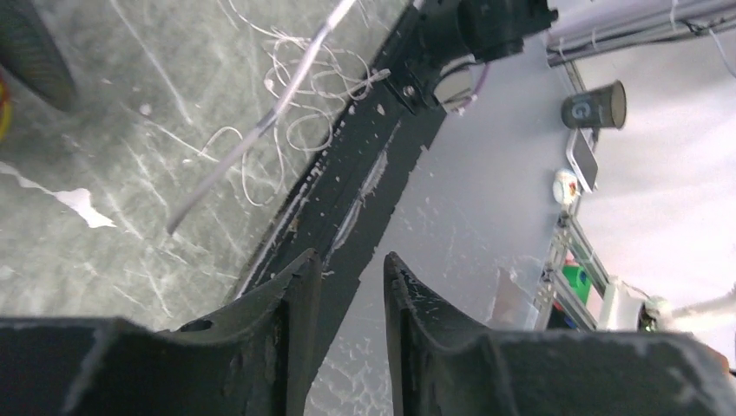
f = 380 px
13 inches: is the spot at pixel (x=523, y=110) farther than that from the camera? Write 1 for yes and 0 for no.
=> 1
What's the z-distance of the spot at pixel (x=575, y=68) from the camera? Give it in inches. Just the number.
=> 30.6
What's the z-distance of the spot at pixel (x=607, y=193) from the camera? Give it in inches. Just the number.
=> 50.2
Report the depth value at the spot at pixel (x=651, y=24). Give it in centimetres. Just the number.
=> 58.6
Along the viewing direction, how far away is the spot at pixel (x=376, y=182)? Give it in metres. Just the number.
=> 0.423
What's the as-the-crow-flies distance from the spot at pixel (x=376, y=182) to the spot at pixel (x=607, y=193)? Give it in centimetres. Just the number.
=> 117.8
